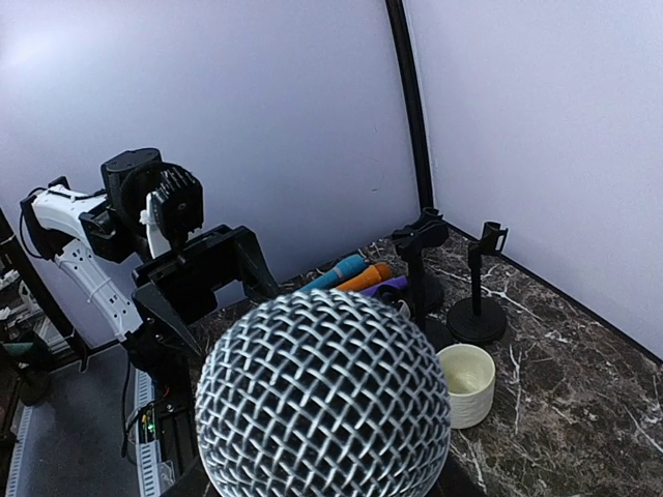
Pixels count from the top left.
Prompt: Estimate depth: the spot at pixel x=305, y=364. Give it in inches. Digits only.
Response: 2.7

Prompt: What's farther from the viewpoint: the spot at pixel x=583, y=144 or the spot at pixel x=488, y=478?
Response: spot at pixel x=583, y=144

Prompt: What's nearer the camera in this picture, the spot at pixel x=334, y=59 or the spot at pixel x=101, y=91?
Response: spot at pixel x=101, y=91

Prompt: Need depth of the spot at pixel x=485, y=264 from the camera. Give it in inches. Digits only.
Response: 28.5

